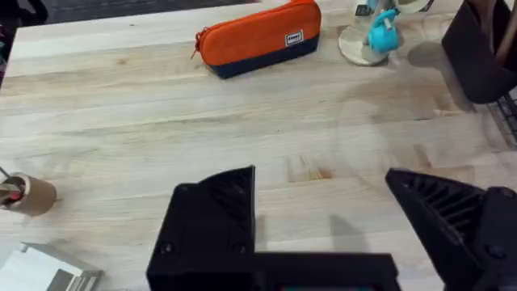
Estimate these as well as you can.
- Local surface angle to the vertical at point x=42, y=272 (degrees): 89
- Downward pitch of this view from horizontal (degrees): 67
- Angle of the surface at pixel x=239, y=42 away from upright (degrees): 21
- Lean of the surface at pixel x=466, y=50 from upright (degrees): 9
